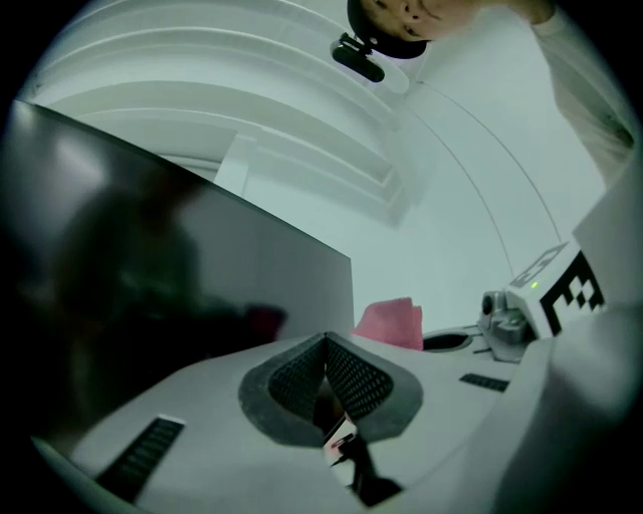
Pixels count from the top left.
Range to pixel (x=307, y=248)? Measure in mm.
About 213 mm

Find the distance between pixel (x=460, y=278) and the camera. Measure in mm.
About 602 mm

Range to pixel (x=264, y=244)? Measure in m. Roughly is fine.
About 0.15 m

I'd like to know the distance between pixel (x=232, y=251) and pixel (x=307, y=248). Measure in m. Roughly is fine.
About 0.11 m

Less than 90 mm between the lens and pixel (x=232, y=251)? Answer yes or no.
No

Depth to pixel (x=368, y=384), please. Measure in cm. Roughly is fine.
About 6 cm

